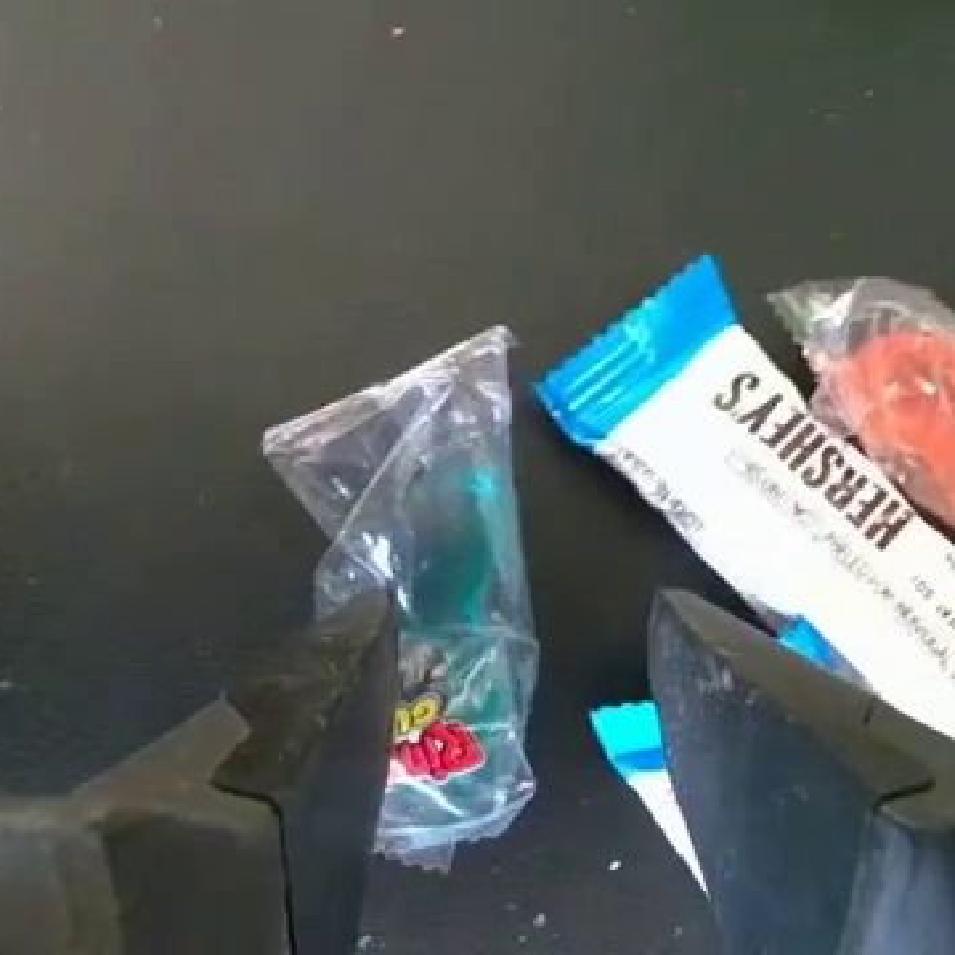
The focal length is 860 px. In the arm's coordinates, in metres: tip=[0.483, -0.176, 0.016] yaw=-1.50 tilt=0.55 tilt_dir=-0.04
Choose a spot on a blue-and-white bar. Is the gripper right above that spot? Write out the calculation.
Blue-and-white bar: pixel (850, 518)
Spot straight below the gripper: (521, 635)
Error right in the image ≈ 0.043 m
Error up in the image ≈ 0.014 m
Image right, in the arm's axes = (cos(yaw), sin(yaw)) = (cos(-1.50), sin(-1.50)) = (0.071, -0.997)
Image up, in the arm's axes = (-sin(yaw), cos(yaw)) = (0.997, 0.071)
Move = error right × image right + error up × image up = 0.043 × (0.071, -0.997) + 0.014 × (0.997, 0.071) = (0.017, -0.042) m
Target = tip + move = (0.483, -0.176) + (0.017, -0.042) = (0.500, -0.218) m
Length of the move = √(0.017² + (-0.042)²) = 0.045 m
Lined up (within 0.02 m)? 0.045 ≥ 0.02, so no
